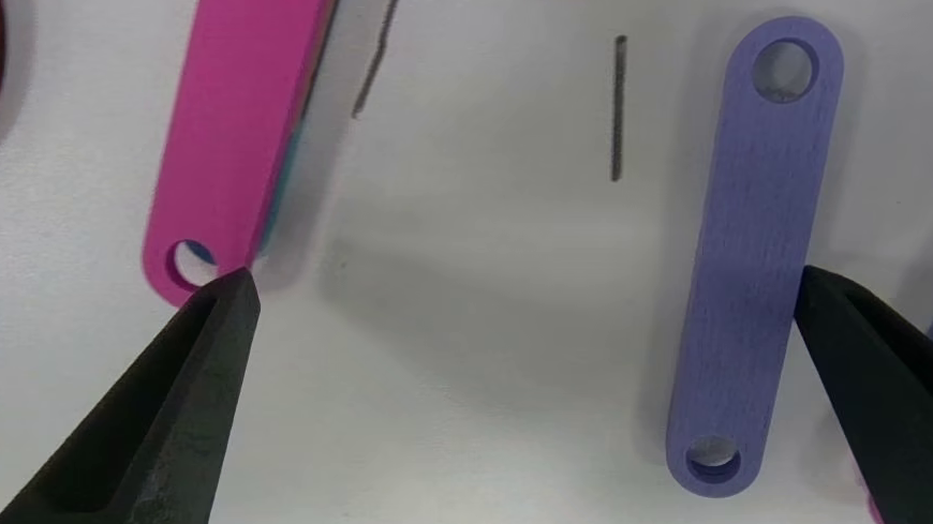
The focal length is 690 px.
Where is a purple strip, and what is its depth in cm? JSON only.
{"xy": [754, 259], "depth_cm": 12.4}
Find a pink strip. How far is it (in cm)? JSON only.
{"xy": [250, 108], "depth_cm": 11.9}
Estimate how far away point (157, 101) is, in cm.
12.9
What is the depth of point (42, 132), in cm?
13.2
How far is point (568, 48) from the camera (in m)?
0.12
